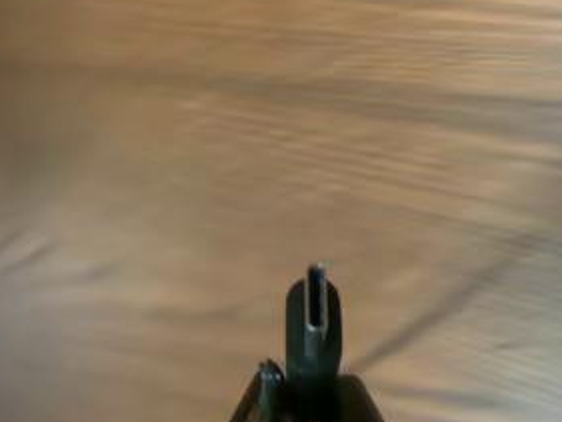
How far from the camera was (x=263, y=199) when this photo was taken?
0.233m

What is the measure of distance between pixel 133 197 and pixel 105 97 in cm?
4.3

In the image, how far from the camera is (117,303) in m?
0.305

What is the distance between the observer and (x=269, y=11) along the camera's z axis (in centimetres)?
20.9

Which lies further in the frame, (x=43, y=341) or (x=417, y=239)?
(x=43, y=341)

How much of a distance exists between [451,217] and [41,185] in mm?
209

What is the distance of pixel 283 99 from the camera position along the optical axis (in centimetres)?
21.5

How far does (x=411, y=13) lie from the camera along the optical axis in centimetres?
17.9

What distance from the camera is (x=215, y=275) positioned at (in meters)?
0.258

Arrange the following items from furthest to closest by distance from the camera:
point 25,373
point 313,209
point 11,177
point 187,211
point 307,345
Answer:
point 25,373 → point 11,177 → point 187,211 → point 313,209 → point 307,345

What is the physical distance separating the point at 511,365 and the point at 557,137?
7.0 cm

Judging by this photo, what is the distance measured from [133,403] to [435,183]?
0.199 metres

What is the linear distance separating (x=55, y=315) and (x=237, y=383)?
0.401 feet

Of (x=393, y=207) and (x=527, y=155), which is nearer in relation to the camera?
(x=527, y=155)

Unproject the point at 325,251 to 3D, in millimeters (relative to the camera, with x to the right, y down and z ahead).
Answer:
(15, 13, 222)

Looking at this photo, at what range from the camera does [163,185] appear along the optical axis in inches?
10.39

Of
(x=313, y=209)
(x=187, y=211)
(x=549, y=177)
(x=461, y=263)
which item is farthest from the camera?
(x=187, y=211)

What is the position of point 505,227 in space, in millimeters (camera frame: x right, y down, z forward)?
(63, 4, 179)

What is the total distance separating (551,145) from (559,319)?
49 millimetres

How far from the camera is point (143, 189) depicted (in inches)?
10.69

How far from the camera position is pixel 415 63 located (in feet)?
0.600

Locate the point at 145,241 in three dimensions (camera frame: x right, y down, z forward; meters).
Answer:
(-0.057, 0.012, 0.280)

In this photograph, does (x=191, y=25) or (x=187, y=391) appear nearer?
(x=191, y=25)
